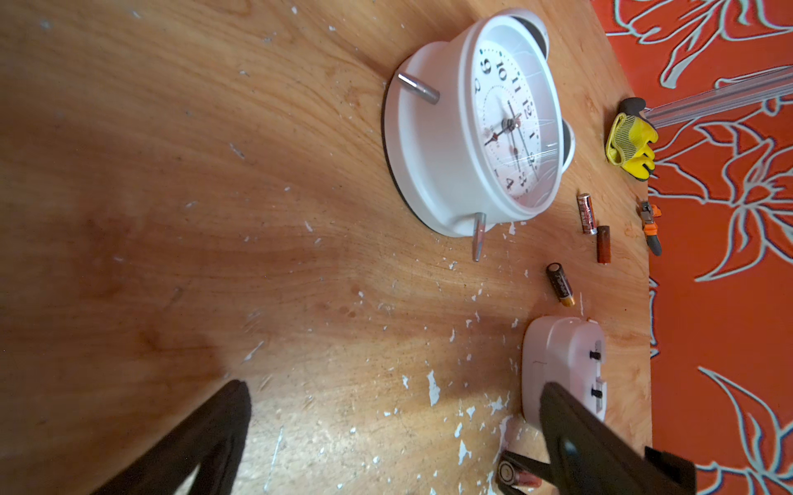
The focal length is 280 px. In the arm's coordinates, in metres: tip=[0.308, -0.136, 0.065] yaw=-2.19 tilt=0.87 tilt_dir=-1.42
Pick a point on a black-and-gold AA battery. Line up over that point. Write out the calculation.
Black-and-gold AA battery: pixel (554, 272)
Going straight down, the gripper lands at: (334, 360)
Offset right in the image ≈ 0.228 m
Offset up in the image ≈ 0.035 m
Image right, in the arm's axes = (cos(yaw), sin(yaw)) = (cos(-2.19), sin(-2.19)) = (-0.580, -0.814)
Image up, in the arm's axes = (-sin(yaw), cos(yaw)) = (0.814, -0.580)
Move = offset right * image right + offset up * image up = 0.228 * (-0.580, -0.814) + 0.035 * (0.814, -0.580) = (-0.104, -0.206) m
Goal = tip + move = (0.308, -0.136) + (-0.104, -0.206) = (0.204, -0.342) m
Distance to move = sqrt((-0.104)^2 + (-0.206)^2) = 0.231 m
Already lined up (within 0.02 m)? 0.231 >= 0.02, so no
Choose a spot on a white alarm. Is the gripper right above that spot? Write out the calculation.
White alarm: pixel (480, 140)
Going straight down, the gripper lands at: (334, 360)
Offset right in the image ≈ 0.042 m
Offset up in the image ≈ 0.095 m
Image right, in the arm's axes = (cos(yaw), sin(yaw)) = (cos(-2.19), sin(-2.19)) = (-0.580, -0.814)
Image up, in the arm's axes = (-sin(yaw), cos(yaw)) = (0.814, -0.580)
Move = offset right * image right + offset up * image up = 0.042 * (-0.580, -0.814) + 0.095 * (0.814, -0.580) = (0.053, -0.089) m
Goal = tip + move = (0.308, -0.136) + (0.053, -0.089) = (0.361, -0.225) m
Distance to move = sqrt(0.053^2 + (-0.089)^2) = 0.104 m
Lined up (within 0.02 m)? 0.104 >= 0.02, so no
